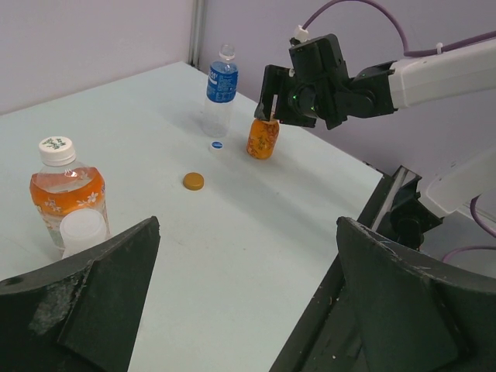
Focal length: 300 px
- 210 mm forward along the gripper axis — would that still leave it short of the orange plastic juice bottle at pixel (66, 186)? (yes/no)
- No
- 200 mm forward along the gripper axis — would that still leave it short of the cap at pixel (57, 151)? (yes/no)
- No
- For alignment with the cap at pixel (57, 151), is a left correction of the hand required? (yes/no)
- Yes
